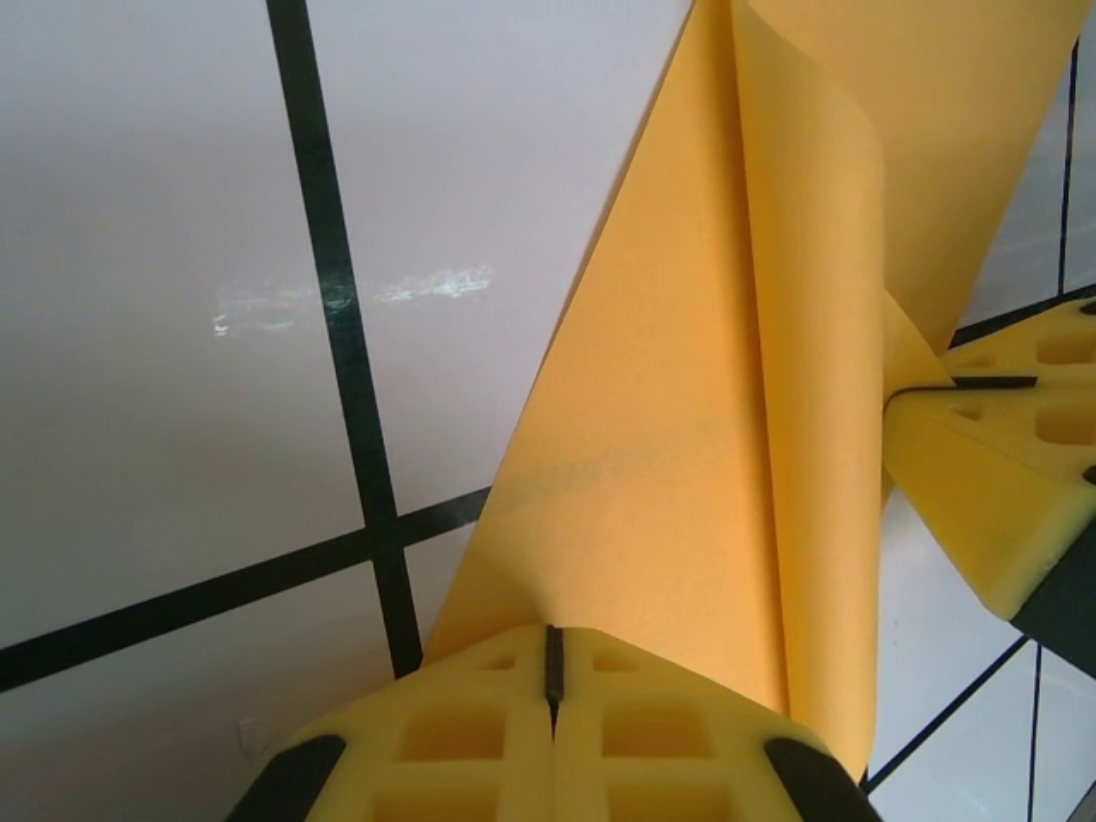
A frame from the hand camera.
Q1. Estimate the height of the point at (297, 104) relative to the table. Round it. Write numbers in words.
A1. zero centimetres

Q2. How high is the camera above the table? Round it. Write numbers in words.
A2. seven centimetres

